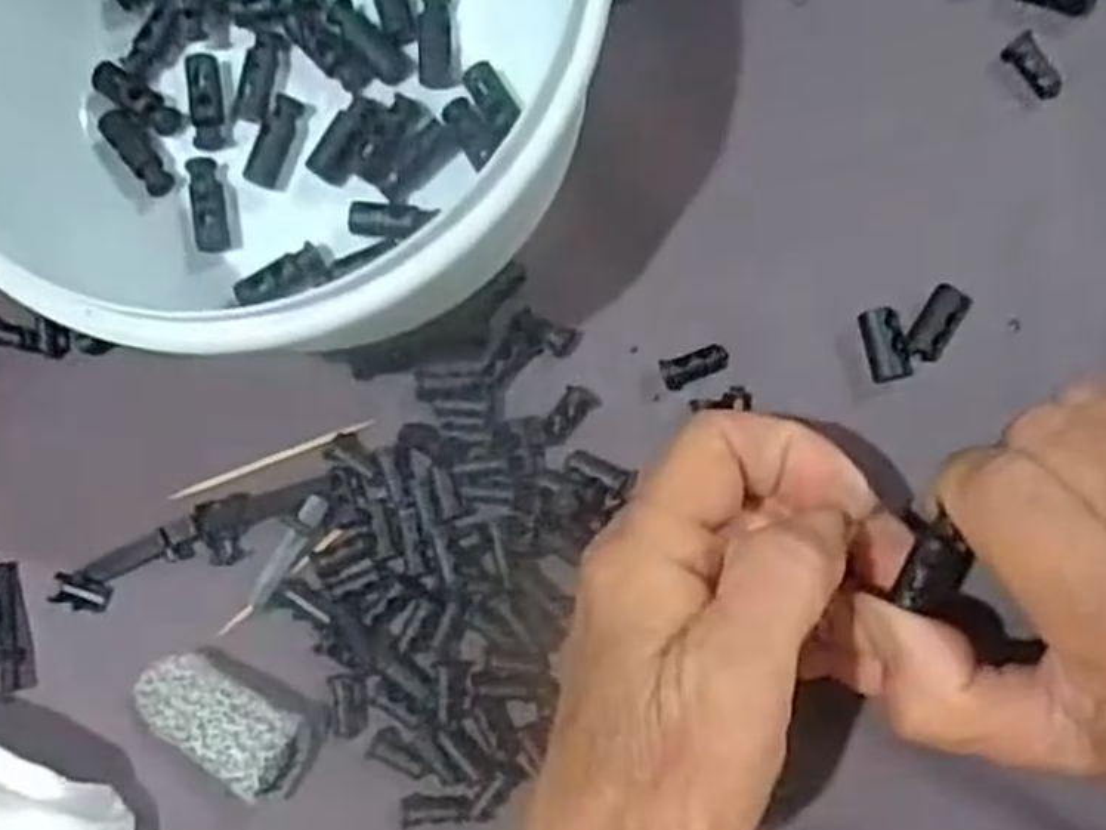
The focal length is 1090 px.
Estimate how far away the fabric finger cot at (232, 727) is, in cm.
28.9
